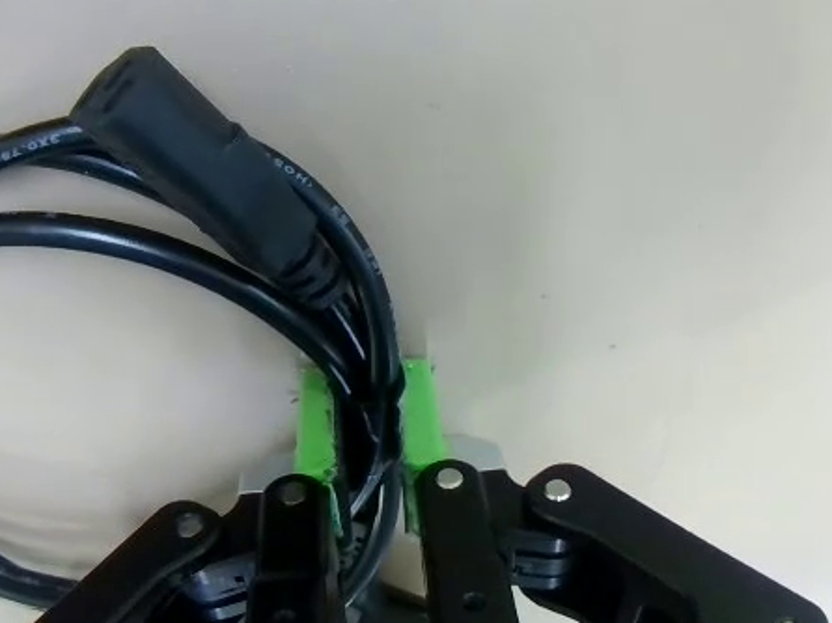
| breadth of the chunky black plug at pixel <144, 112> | 1.7 cm |
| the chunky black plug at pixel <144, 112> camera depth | 9.7 cm |
